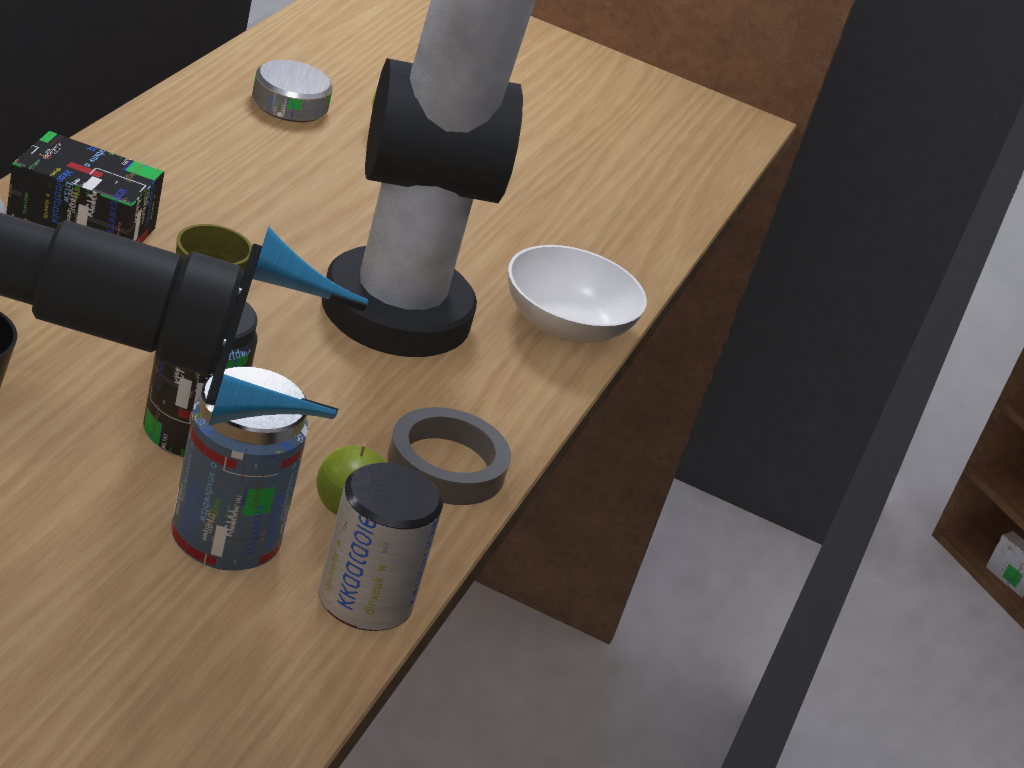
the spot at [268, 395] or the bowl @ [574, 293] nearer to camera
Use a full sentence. In the comparison between the spot at [268, 395] and the bowl @ [574, 293], the closer to the camera is the spot at [268, 395].
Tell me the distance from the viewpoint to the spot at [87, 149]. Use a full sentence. Looking through the camera, the spot at [87, 149] is about 1.75 m away.
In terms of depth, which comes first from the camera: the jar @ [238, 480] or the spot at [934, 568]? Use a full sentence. In the depth comparison of the jar @ [238, 480] and the spot at [934, 568], the closer one is the jar @ [238, 480].
